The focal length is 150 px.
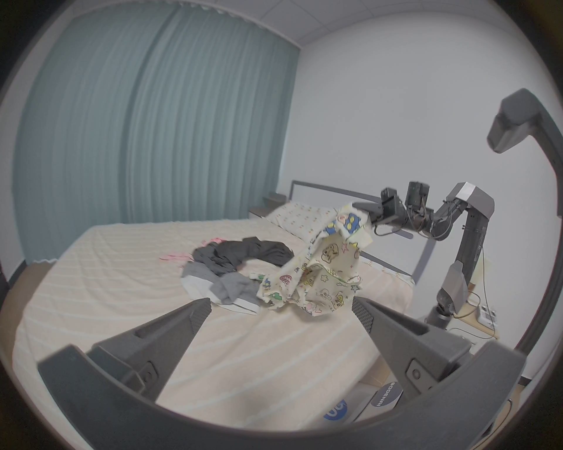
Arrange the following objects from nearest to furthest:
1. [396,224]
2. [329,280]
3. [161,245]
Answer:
[396,224] → [329,280] → [161,245]

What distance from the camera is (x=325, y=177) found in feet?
4.563

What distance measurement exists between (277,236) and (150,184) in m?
1.263

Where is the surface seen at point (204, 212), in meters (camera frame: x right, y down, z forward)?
(-0.821, -0.118, 1.526)

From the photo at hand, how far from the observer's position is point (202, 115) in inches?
46.42

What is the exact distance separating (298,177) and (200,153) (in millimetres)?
1078

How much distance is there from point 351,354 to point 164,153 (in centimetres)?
181.2

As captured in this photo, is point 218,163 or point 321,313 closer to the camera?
point 321,313

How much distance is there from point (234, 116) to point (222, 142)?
32.0cm

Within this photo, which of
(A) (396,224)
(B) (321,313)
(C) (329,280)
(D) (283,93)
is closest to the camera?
(A) (396,224)

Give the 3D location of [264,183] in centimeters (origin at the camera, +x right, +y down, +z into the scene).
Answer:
(-21.2, -52.3, 192.9)

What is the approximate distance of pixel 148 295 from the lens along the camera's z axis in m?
0.418

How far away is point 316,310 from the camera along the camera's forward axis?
425mm

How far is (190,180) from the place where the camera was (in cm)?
133.8

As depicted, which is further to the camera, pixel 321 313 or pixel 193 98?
pixel 193 98

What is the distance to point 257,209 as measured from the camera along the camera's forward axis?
6.385 ft

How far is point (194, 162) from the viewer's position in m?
1.306

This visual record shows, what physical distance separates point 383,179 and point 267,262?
100.2 cm

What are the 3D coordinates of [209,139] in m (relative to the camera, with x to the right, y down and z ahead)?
(-0.713, -0.847, 1.309)

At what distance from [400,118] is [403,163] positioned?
1.197 ft

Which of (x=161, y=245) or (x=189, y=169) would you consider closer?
(x=161, y=245)

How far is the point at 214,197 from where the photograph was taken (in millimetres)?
1552

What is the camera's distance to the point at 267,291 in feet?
1.577
